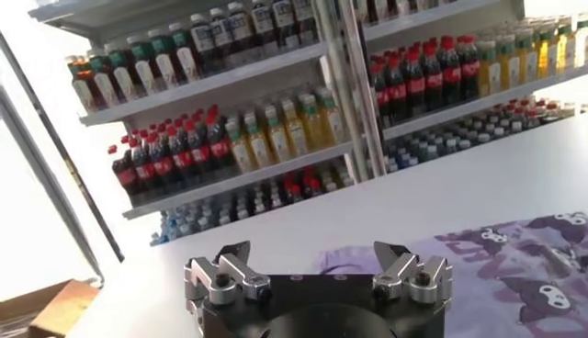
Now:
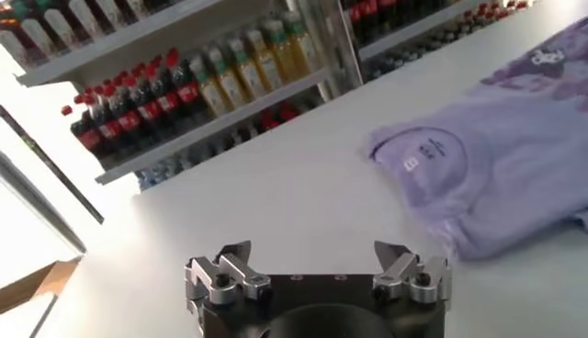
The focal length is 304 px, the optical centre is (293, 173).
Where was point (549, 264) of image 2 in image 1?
out of view
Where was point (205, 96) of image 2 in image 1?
[234, 154]
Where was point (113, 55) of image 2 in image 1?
[163, 104]
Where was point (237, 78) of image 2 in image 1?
[266, 141]
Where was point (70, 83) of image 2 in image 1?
[122, 123]
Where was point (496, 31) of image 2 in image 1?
[508, 145]
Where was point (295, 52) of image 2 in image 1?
[324, 124]
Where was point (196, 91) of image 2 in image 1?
[227, 148]
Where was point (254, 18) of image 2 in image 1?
[293, 86]
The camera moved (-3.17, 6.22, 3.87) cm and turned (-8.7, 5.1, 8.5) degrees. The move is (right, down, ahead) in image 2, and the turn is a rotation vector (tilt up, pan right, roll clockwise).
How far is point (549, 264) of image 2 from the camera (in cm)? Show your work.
Match in image 1: out of view, so can't triangulate
Depth by eye: about 20.1 cm
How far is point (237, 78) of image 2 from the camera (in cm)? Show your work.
Match in image 1: (266, 141)
Lens distortion: small
With the camera's turn undone = (266, 141) rotated by (8.7, -5.1, -8.5) degrees = (229, 99)
Disparity in y = 99 - 78 = 21 px
Pixels from centre = 99 - 173 = -74 px
Depth = (focal length * move down - pixels from centre * move ahead) / disparity = (304 * 6.22 - (-74) * 3.87) / 21 = (1890.88 - (-286.38)) / 21 = 2177.26 / 21 = 103.7 cm
